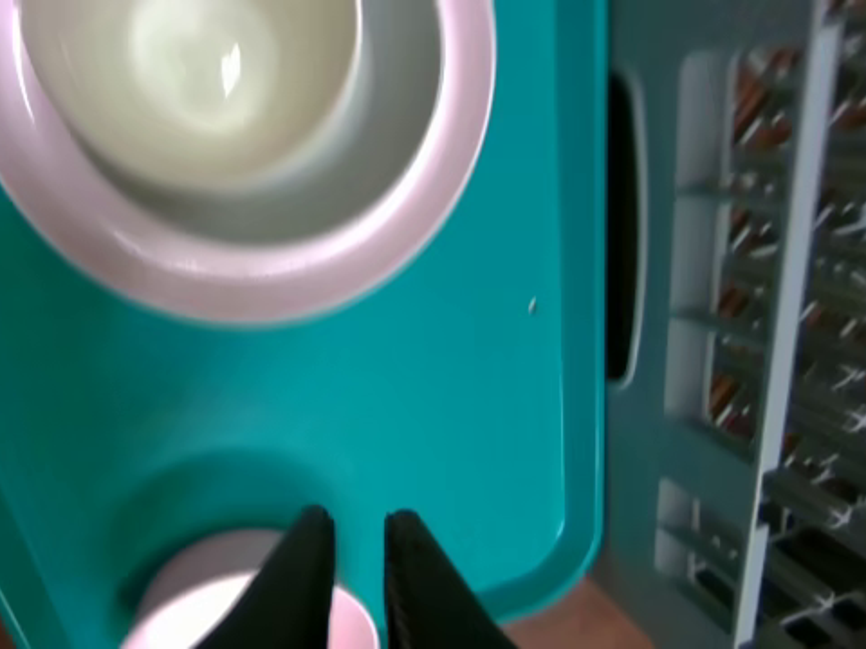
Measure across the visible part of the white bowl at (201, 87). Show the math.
Actual size ~ 10.9 cm
Edges: (49, 96), (354, 96)
Apparent size = 354 - 49 = 305 px
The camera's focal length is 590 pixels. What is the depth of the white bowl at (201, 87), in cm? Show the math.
Distance from the camera = focal length * actual size / apparent size = 590 * 10.9 / 305 = 21.1 cm
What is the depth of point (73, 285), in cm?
23.1
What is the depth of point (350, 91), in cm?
22.9
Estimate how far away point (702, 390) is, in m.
0.252
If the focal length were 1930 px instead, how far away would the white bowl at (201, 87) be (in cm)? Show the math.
Distance from the camera = focal length * actual size / apparent size = 1930 * 10.9 / 305 = 69.0 cm
